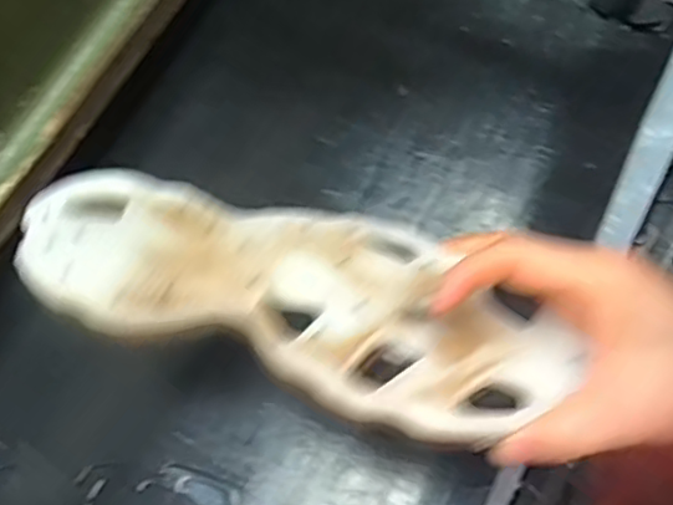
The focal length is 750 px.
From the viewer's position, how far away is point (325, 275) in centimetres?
34.4

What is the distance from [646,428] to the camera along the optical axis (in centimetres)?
28.5

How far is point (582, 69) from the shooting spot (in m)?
0.48

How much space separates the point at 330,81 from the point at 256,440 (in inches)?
9.21

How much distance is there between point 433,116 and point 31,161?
9.60 inches

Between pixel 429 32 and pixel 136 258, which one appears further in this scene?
pixel 429 32

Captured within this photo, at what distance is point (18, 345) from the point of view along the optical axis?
1.439 ft

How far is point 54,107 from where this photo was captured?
435mm

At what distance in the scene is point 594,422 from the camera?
0.947 feet

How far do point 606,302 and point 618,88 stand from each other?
0.753ft

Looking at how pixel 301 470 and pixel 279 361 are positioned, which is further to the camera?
pixel 301 470

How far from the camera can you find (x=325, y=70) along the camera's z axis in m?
0.50

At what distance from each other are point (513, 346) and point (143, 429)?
215 millimetres

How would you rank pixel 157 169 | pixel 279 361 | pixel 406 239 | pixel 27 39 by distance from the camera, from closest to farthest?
pixel 279 361
pixel 406 239
pixel 27 39
pixel 157 169

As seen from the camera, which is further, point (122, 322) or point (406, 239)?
point (406, 239)

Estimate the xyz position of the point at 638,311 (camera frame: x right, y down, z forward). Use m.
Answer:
(0.119, 0.023, 0.293)

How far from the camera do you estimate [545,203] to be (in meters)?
0.45

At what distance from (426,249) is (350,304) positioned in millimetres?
55

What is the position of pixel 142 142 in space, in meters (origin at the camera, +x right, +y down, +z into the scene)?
(-0.123, -0.070, 0.476)

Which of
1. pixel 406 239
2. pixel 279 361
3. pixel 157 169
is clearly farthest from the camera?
pixel 157 169

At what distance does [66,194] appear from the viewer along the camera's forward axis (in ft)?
1.19

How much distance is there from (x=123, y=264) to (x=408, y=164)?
20.3cm

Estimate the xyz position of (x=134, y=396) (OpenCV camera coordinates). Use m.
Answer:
(-0.114, 0.081, 0.425)
